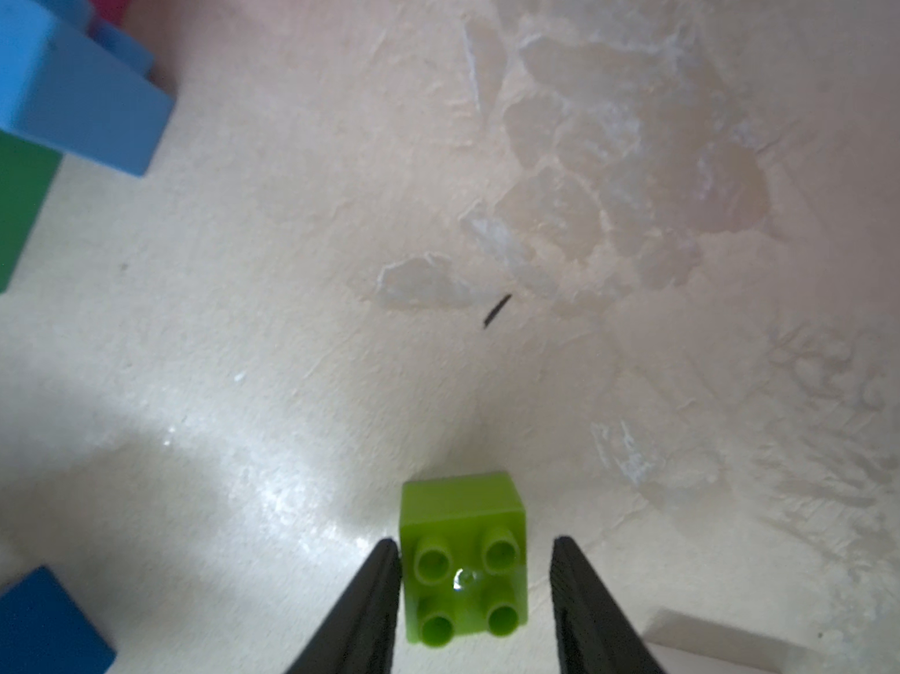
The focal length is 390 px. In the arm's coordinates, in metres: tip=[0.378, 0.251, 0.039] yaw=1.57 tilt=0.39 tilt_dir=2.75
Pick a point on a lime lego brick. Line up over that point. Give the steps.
Lime lego brick: at (463, 559)
Going straight down, the gripper lands at: (478, 566)
Offset right in the picture ~ -0.003 m
Offset up in the picture ~ 0.003 m
Picture right, in the arm's axes = (cos(yaw), sin(yaw)) = (cos(1.57), sin(1.57)) = (0.001, 1.000)
Picture up, in the arm's axes = (-sin(yaw), cos(yaw)) = (-1.000, 0.001)
Move = offset right * picture right + offset up * picture up = -0.003 * (0.001, 1.000) + 0.003 * (-1.000, 0.001) = (-0.003, -0.003) m
Target = tip + move = (0.378, 0.251) + (-0.003, -0.003) = (0.375, 0.248) m
Distance to move = sqrt((-0.003)**2 + (-0.003)**2) = 0.004 m
Lined up already (within 0.02 m)? 0.004 < 0.02, so yes
